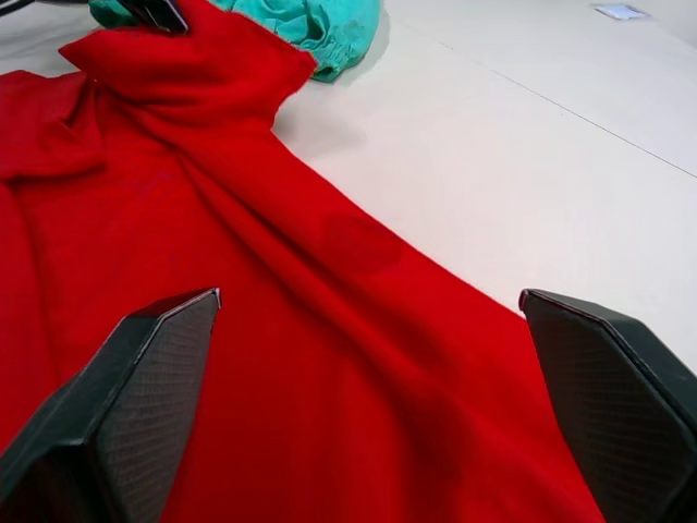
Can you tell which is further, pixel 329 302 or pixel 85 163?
pixel 85 163

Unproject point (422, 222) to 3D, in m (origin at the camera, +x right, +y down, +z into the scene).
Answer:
(0.036, -0.017, 0.213)

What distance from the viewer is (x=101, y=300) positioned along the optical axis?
0.175 meters

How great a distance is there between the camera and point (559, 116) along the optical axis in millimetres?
306

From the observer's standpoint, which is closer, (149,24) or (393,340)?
(393,340)

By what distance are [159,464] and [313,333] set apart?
100 mm

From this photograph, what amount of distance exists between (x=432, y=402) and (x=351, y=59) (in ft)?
0.928

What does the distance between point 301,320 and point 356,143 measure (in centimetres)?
13.8

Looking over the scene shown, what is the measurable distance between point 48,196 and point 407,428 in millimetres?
204

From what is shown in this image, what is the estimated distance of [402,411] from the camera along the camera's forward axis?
0.463 feet

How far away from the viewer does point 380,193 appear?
0.752 ft

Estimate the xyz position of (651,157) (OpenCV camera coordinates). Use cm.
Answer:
(19.4, -6.4, 27.0)

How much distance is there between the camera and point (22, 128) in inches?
9.57

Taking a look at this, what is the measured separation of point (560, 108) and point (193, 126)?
0.847 ft

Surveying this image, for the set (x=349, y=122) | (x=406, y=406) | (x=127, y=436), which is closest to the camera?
(x=127, y=436)

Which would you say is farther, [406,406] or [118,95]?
[118,95]

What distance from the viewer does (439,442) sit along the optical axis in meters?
0.133

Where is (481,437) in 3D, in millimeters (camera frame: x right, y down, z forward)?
(41, 55, 130)

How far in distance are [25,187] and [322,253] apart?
0.521 feet

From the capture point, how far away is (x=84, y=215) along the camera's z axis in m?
0.204

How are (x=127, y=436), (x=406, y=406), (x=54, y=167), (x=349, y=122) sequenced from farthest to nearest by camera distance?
(x=349, y=122), (x=54, y=167), (x=406, y=406), (x=127, y=436)

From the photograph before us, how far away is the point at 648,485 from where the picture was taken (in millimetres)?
61

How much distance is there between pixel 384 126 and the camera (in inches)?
11.15
